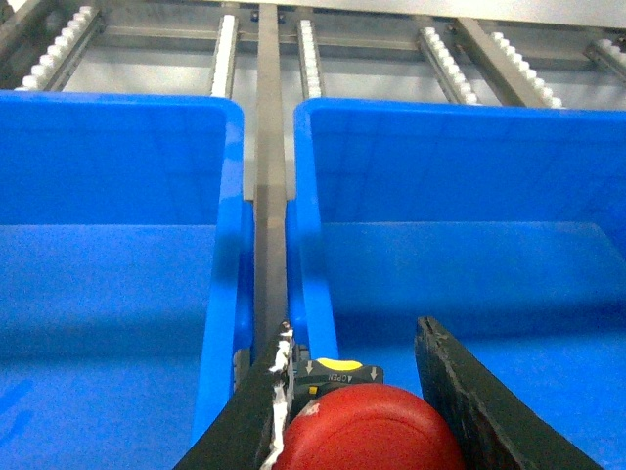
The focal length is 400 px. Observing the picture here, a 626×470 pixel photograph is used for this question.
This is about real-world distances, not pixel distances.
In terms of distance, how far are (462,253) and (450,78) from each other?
49.2 centimetres

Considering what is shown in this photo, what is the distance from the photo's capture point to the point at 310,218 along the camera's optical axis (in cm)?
27.3

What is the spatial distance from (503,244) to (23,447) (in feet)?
1.71

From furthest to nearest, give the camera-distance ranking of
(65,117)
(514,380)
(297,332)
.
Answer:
(514,380) > (65,117) > (297,332)

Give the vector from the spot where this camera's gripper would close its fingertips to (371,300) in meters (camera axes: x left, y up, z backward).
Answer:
(-0.045, -0.035, -0.327)

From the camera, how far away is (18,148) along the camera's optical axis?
35.7 centimetres

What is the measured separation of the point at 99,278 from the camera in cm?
40.8

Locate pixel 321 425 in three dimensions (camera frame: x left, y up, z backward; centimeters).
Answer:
(0.0, -3.1, -6.9)

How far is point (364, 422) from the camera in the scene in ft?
0.23

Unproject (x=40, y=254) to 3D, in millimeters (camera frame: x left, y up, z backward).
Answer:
(296, -8, -417)

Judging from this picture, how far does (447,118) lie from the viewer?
37.7 centimetres

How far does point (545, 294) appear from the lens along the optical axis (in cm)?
45.8

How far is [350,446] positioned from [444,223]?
0.46 m

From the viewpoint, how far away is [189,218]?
44.6 centimetres

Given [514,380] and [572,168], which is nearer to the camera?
[514,380]

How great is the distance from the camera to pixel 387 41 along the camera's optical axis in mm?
936

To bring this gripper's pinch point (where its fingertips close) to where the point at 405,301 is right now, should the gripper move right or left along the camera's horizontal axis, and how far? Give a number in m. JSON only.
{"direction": "right", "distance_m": 0.083}

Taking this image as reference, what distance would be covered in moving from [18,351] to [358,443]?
16.12 inches

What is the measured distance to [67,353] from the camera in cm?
36.2

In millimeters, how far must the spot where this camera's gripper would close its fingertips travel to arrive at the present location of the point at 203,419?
122

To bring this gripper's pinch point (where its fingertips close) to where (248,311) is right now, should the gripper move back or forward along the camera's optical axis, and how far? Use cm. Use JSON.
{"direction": "forward", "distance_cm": 14.7}

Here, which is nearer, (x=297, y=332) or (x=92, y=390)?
(x=297, y=332)

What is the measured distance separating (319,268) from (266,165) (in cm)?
30.5

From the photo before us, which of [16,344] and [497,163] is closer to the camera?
[16,344]

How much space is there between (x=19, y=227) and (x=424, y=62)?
880mm

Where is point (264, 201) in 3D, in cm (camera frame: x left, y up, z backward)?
(6.8, 5.4, -47.6)

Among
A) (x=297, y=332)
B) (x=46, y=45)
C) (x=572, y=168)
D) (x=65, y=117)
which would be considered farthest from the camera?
(x=46, y=45)
